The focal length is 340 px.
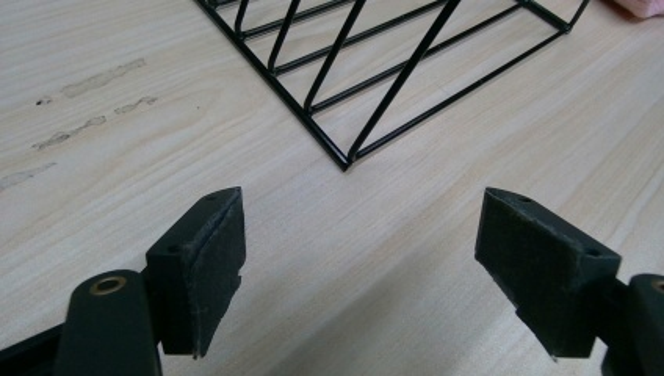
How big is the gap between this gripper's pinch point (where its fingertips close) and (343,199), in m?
0.035

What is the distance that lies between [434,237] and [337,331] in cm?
5.6

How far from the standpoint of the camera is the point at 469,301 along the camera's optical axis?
0.133 metres

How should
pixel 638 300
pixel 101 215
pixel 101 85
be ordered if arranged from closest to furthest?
pixel 638 300, pixel 101 215, pixel 101 85

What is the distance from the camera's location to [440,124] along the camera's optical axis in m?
0.175

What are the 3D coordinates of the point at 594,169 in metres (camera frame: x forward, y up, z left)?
(0.171, 0.009, -0.133)

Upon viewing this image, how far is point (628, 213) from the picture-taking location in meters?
0.161

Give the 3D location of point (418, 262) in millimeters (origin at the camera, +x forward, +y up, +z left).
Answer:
(138, -30, -35)

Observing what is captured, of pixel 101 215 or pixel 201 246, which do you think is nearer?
pixel 201 246

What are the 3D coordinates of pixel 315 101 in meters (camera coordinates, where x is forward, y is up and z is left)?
(0.174, 0.045, 0.009)

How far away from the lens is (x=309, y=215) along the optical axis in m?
0.143

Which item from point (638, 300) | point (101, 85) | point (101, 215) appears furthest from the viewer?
point (101, 85)

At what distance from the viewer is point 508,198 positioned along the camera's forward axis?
0.294 feet

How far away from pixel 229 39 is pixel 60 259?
0.436ft

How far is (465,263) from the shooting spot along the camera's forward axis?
14.0 centimetres

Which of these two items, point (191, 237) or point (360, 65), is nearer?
point (191, 237)

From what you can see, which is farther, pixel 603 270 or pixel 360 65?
pixel 360 65

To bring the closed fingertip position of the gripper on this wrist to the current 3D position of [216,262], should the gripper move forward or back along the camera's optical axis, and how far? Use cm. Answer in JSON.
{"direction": "back", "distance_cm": 3.7}

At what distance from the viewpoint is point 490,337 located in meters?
0.127

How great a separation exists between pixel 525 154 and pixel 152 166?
17.7 centimetres

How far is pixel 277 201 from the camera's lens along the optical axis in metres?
0.145

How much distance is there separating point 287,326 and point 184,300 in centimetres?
6.4

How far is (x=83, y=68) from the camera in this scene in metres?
0.168

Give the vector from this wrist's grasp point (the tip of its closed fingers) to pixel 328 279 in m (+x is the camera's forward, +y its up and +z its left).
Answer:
(0.018, -0.028, 0.011)

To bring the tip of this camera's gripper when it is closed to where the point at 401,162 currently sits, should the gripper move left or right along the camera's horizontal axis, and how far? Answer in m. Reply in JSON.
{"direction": "right", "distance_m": 0.023}

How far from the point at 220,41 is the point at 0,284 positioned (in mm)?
144

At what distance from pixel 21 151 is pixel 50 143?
11 millimetres
